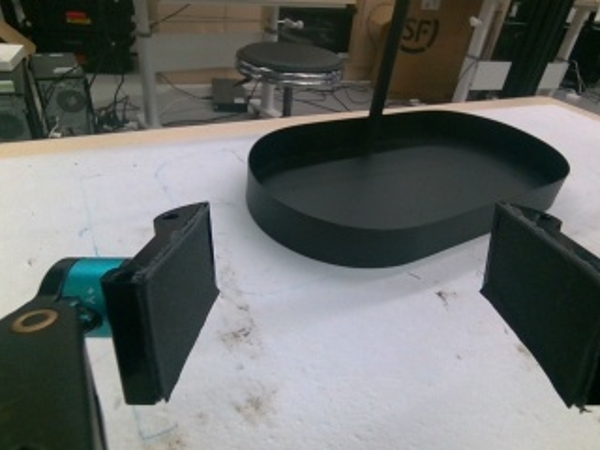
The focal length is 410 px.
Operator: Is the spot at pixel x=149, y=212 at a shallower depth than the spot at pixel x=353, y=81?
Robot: Yep.
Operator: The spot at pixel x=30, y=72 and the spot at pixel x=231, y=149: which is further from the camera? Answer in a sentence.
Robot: The spot at pixel x=30, y=72 lies farther out.
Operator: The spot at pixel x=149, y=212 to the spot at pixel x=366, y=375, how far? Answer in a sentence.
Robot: I'd say 18.0cm.
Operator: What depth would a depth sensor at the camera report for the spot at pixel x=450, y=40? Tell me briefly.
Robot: 229.6cm from the camera.
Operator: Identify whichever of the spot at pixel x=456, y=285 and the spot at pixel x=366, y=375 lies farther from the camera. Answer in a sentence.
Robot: The spot at pixel x=456, y=285, it's more distant.
